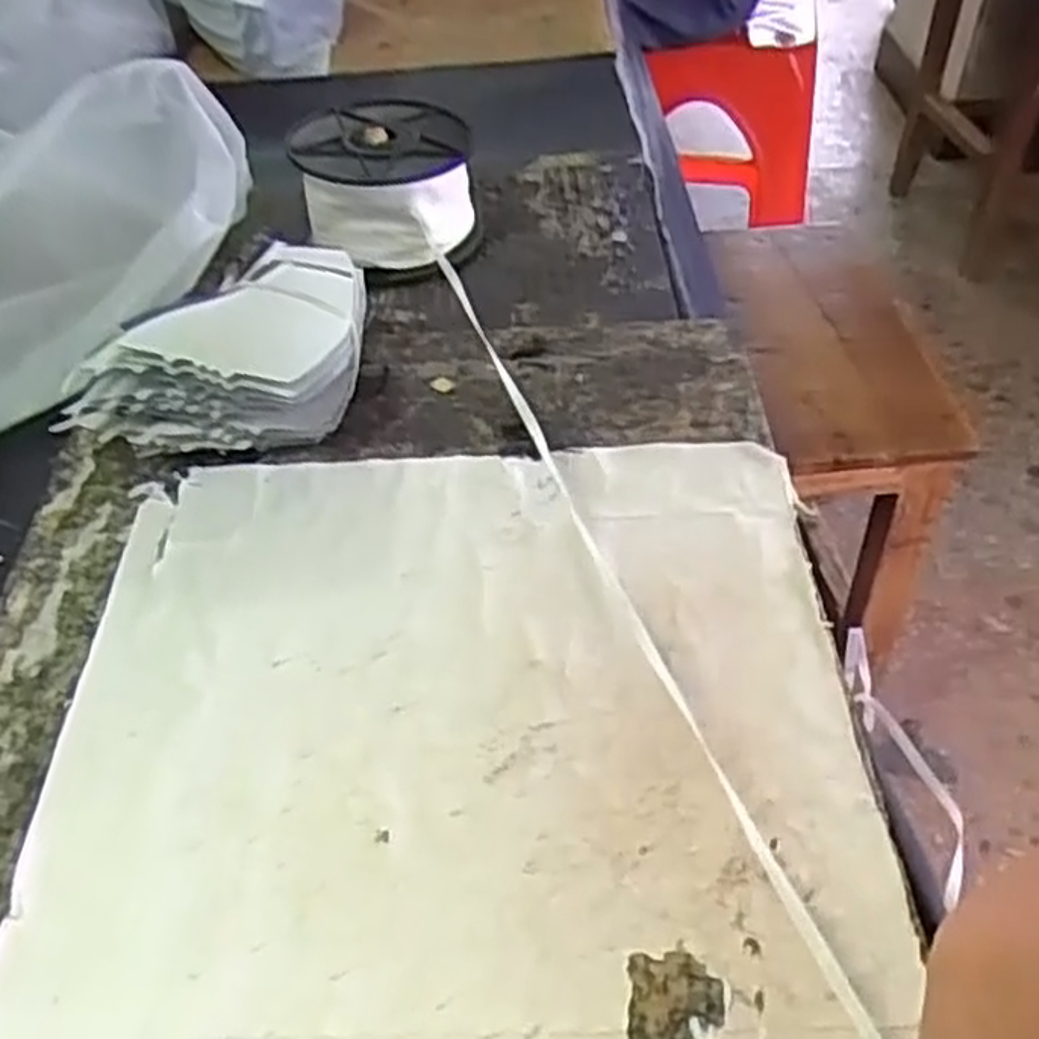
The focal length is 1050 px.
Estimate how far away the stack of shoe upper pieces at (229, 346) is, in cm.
44.0
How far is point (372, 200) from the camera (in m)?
0.52
